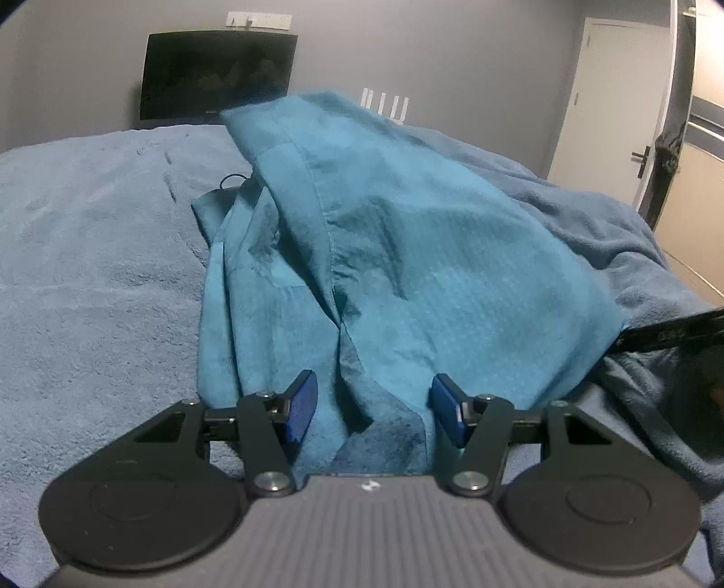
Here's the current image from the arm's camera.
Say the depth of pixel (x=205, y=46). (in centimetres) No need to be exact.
Somewhere near 122 cm.
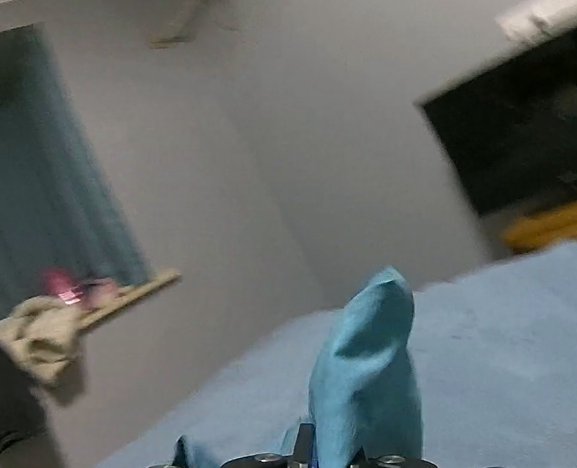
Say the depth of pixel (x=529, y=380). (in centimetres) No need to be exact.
Somewhere near 38 cm.
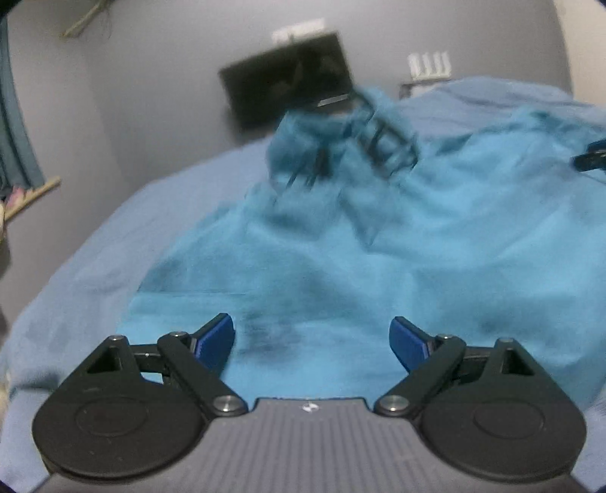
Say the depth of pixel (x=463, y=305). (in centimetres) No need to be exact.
Somewhere near 16 cm.
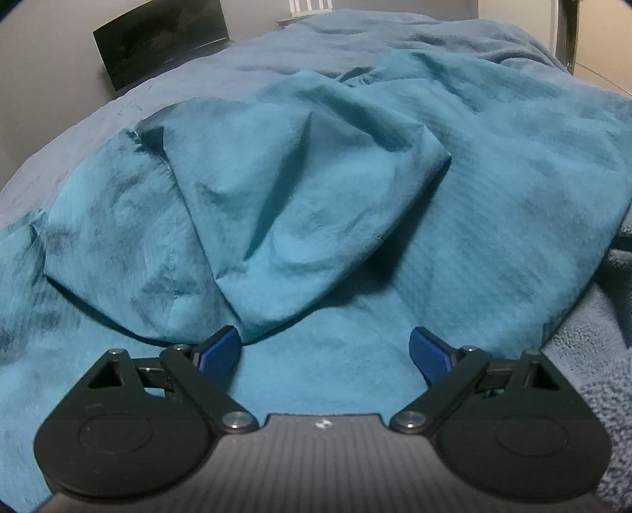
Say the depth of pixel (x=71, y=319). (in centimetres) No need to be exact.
Somewhere near 16 cm.
